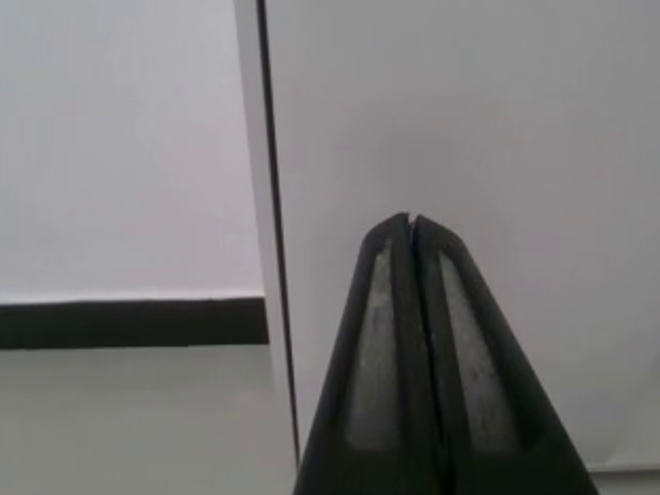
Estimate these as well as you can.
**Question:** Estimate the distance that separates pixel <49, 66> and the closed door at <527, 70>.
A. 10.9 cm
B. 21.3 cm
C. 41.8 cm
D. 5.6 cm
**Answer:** C.

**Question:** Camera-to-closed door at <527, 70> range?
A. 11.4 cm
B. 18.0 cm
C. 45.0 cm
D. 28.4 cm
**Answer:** D.

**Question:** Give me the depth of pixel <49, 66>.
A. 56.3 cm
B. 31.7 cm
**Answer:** A.

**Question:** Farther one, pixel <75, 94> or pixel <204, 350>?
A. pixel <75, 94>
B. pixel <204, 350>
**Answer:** B.

